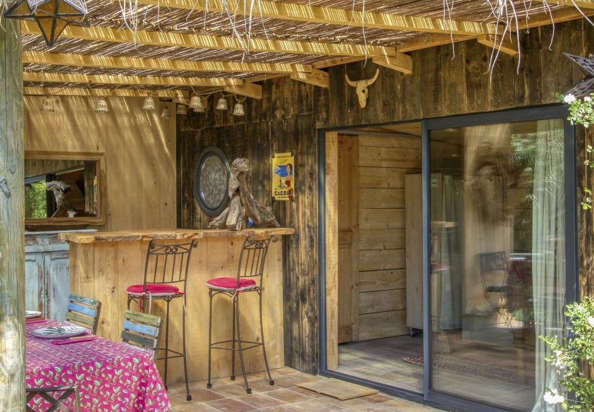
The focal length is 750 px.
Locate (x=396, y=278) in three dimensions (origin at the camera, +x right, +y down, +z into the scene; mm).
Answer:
(971, 705, 7406)

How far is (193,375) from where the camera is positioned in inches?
228

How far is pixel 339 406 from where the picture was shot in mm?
5104

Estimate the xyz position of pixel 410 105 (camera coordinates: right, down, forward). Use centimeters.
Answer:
(76, -67, 503)

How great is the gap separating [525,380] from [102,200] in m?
4.02

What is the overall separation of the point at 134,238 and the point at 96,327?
1.18 meters

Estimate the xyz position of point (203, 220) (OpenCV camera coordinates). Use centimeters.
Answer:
(-87, 13, 693)

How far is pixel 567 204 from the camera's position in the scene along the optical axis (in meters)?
4.19

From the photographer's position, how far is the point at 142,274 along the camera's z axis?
551cm

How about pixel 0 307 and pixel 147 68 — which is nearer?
pixel 0 307

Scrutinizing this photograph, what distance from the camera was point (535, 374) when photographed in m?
4.48

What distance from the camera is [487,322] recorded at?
15.6 ft

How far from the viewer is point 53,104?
6381 mm

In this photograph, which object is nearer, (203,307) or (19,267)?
(19,267)

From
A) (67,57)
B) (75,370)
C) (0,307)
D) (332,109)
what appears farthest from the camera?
(332,109)

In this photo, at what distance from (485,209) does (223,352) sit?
2.41 m

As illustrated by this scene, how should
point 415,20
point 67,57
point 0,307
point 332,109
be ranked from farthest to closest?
point 332,109 → point 67,57 → point 415,20 → point 0,307

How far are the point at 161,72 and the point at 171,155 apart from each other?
1757 millimetres

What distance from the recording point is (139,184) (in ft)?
23.2

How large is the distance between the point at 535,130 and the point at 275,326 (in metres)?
2.73

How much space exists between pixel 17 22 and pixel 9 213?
2.18 ft

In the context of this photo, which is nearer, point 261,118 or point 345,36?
point 345,36

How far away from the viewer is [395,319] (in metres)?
7.43
